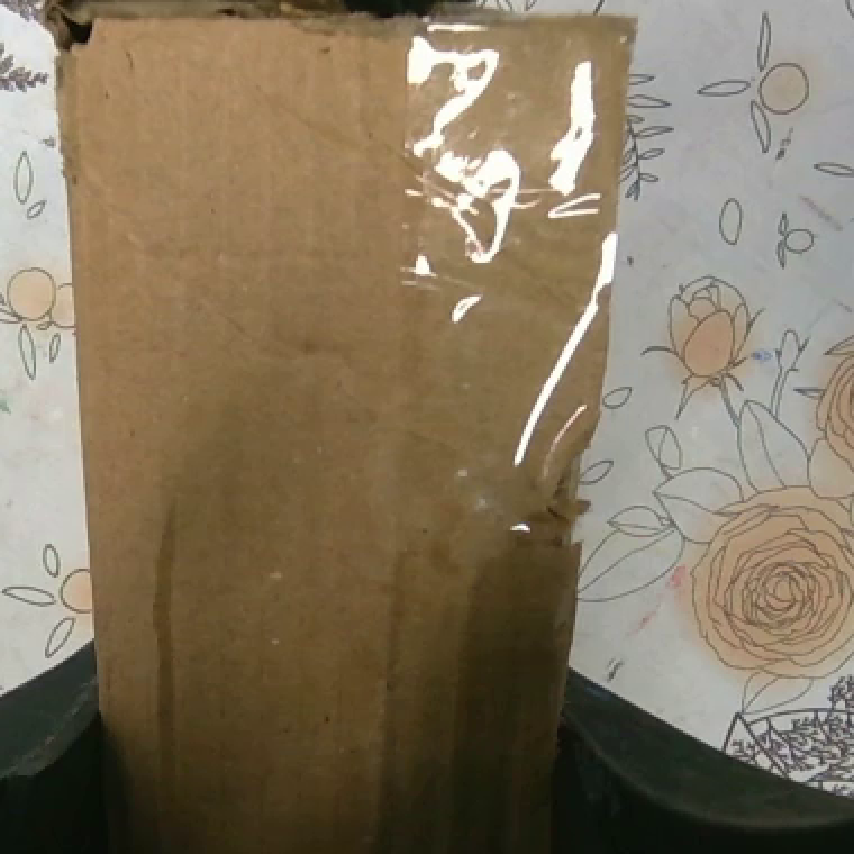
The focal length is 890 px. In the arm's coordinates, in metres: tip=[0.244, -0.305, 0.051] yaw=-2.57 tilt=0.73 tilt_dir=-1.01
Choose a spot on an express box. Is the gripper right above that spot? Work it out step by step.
Express box: pixel (306, 527)
Spot straight below the gripper: (324, 618)
Error right in the picture ≈ -0.002 m
Error up in the picture ≈ 0.025 m
Picture right, in the arm's axes = (cos(yaw), sin(yaw)) = (cos(-2.57), sin(-2.57)) = (-0.841, -0.541)
Picture up, in the arm's axes = (-sin(yaw), cos(yaw)) = (0.541, -0.841)
Move = error right × picture right + error up × picture up = -0.002 × (-0.841, -0.541) + 0.025 × (0.541, -0.841) = (0.015, -0.020) m
New position = tip + move = (0.244, -0.305) + (0.015, -0.020) = (0.259, -0.325) m
Distance to move = √(0.015² + (-0.020)²) = 0.025 m
Lined up (within 0.02 m)? 0.025 ≥ 0.02, so no
